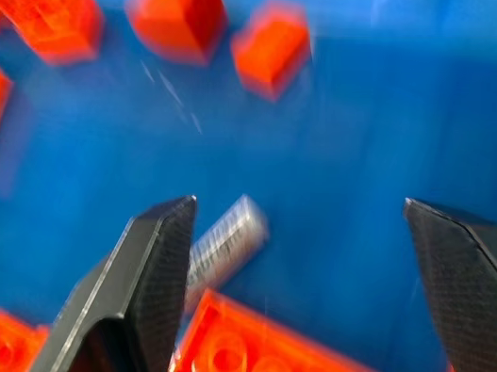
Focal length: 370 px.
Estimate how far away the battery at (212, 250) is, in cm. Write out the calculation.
Real span ~ 1.9 cm
Edge pixels: (199, 237), (234, 271)
Apparent span = sqrt((234 - 199)**2 + (271 - 237)**2) = 49 px
Distance from the camera = focal length * real span / apparent span = 370 * 1.9 / 49 = 14.3 cm
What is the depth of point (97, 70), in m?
0.193
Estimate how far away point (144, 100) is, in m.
0.178
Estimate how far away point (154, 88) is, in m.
0.178
